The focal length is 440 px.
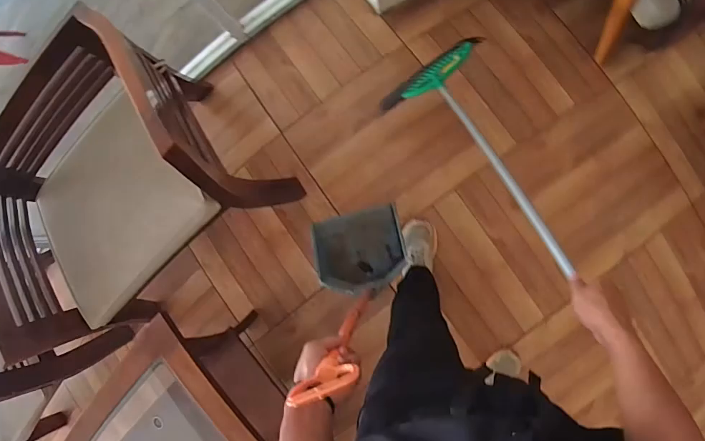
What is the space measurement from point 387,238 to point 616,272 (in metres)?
0.77

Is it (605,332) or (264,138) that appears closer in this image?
(605,332)

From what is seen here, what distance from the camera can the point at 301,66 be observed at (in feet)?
4.86

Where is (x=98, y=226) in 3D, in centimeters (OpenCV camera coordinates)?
(-66.3, -1.3, 100.8)

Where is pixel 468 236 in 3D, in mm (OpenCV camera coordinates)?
(360, 47, 1342)

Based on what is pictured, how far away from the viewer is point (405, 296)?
1.17 meters

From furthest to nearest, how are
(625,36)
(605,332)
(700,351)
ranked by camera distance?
(625,36) → (700,351) → (605,332)

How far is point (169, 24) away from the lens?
160.6cm

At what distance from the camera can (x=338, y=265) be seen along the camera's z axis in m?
1.27

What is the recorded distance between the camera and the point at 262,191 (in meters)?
1.26

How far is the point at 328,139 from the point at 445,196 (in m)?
0.43

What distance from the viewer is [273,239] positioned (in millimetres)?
1500

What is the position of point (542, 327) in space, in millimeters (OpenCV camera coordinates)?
(605, 336, 1291)

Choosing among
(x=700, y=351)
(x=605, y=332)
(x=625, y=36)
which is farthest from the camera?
(x=625, y=36)

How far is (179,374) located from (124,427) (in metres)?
1.14

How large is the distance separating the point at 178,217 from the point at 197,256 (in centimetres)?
58.4

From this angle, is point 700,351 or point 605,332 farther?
point 700,351

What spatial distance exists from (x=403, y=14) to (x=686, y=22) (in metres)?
1.06

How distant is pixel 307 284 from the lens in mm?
1469

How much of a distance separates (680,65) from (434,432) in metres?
1.67

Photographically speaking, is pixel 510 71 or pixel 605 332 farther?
pixel 510 71

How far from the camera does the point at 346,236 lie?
1.24 m

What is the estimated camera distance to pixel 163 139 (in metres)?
0.70
